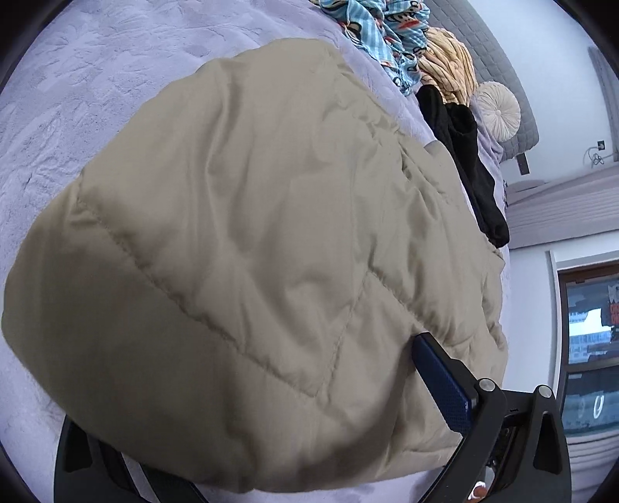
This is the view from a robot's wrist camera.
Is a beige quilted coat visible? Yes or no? yes
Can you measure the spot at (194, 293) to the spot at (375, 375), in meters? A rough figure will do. 0.08
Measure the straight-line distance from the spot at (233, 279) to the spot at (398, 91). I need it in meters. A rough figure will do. 0.38
